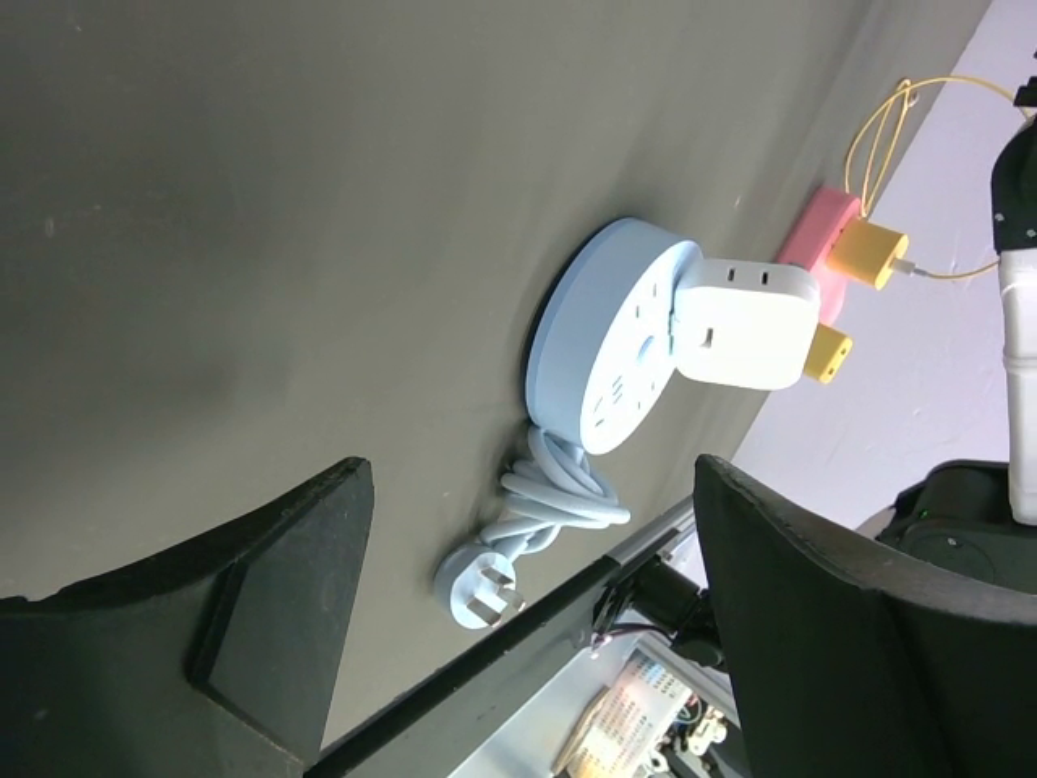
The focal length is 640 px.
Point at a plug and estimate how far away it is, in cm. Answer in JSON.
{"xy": [473, 584], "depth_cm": 28.8}
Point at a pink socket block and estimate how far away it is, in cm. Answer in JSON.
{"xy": [830, 209], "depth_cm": 48.8}
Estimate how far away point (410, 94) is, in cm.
14.7
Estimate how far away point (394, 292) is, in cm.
17.7
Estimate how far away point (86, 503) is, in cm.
13.4
